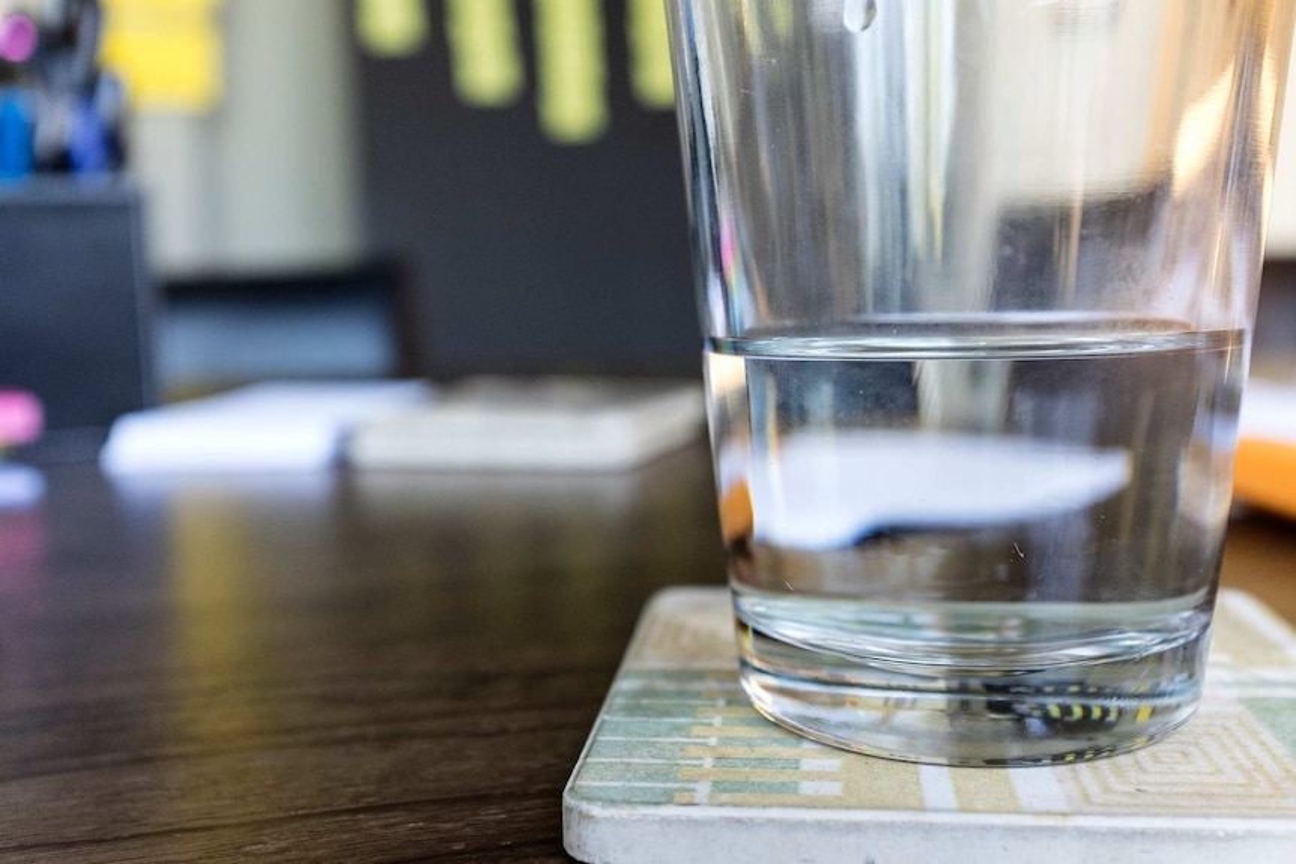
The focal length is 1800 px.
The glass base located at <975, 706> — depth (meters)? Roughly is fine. The depth is 0.24 m.
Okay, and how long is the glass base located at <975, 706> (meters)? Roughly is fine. It's 0.06 m long.
